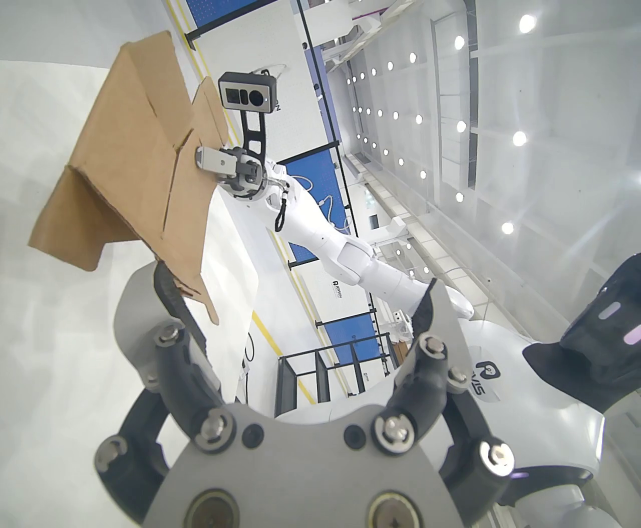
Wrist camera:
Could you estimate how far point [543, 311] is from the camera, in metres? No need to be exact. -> 3.5
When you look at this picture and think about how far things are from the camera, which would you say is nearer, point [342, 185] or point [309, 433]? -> point [309, 433]
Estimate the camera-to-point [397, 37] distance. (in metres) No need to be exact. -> 4.4
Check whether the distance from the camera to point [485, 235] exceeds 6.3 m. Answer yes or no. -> no
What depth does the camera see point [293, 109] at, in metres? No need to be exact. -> 2.6
